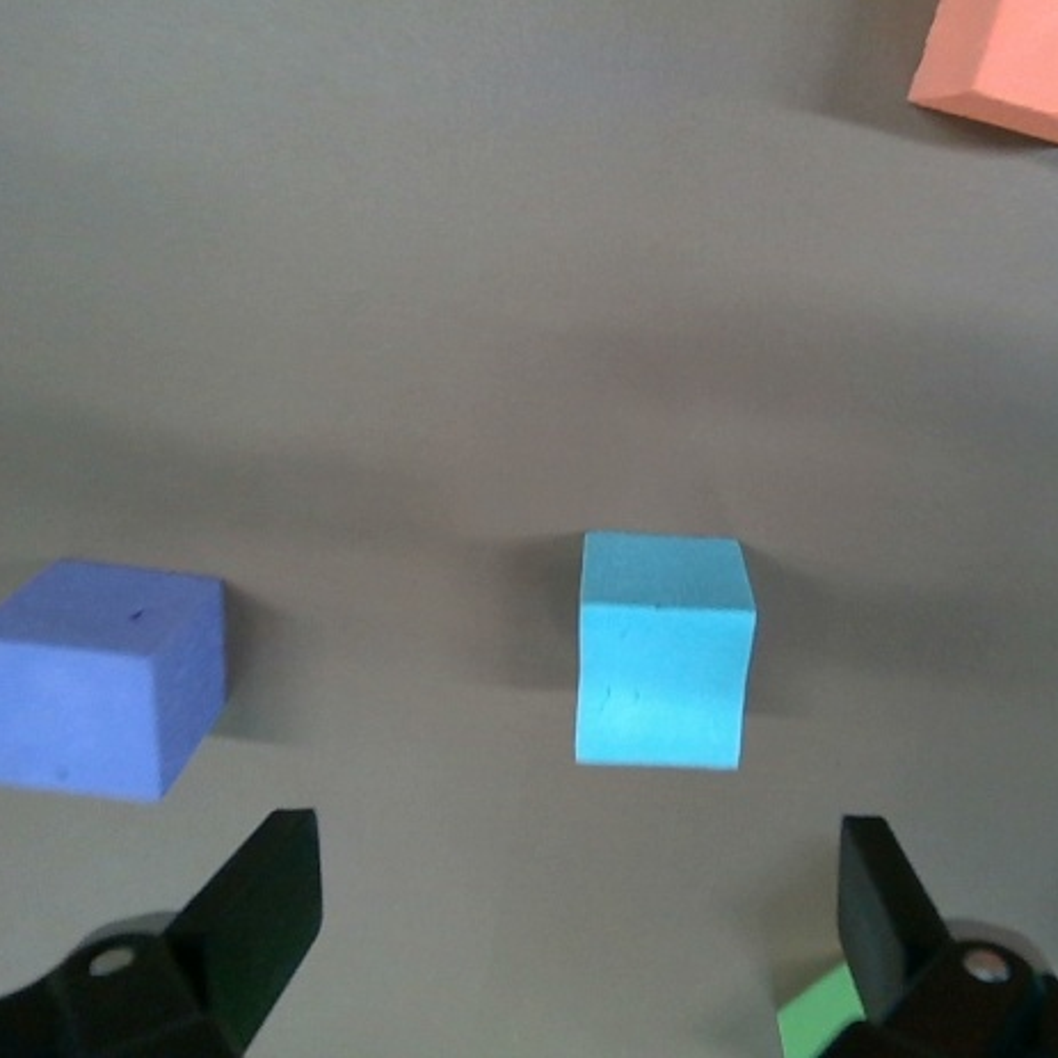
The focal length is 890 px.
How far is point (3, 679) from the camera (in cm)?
28.9
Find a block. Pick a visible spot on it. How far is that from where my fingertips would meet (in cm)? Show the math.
Where the fingertips would meet: at (587, 835), depth ≈ 16.4 cm
Block: at (94, 675), depth ≈ 29.0 cm
Ahead = object depth - fingertip depth = 29.0 - 16.4 = 12.6 cm
Right of the fingertips ≈ -17.1 cm
Down from the fingertips ≈ -0.6 cm
Straight-line distance = √(ahead² + right² + down²) = √(12.6² + (-17.1)² + (-0.6)²) = 21.2 cm
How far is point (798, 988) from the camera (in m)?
0.432
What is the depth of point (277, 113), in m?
0.280
